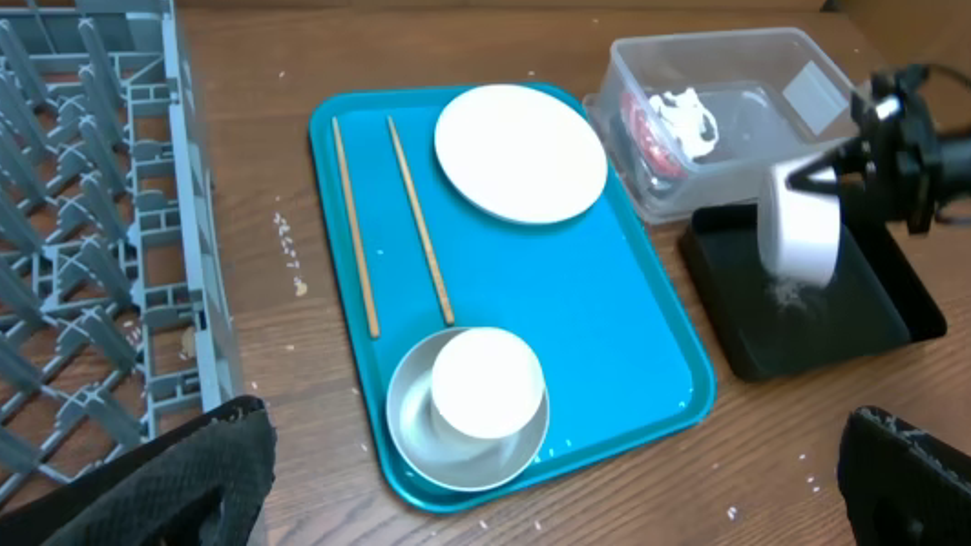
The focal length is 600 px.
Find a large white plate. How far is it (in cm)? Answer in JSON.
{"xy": [517, 145], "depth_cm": 64.6}
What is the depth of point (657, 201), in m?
0.623
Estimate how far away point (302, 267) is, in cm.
50.6
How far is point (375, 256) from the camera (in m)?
0.528
